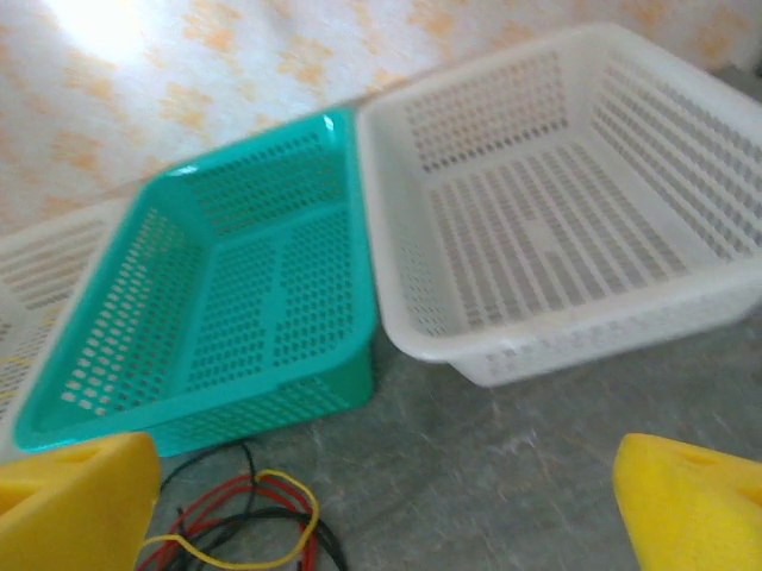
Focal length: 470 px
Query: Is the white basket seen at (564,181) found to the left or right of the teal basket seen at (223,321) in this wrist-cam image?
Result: Right.
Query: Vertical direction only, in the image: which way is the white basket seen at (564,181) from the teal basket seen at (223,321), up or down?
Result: Up.
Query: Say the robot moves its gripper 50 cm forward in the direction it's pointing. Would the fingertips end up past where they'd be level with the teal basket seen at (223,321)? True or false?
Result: True.
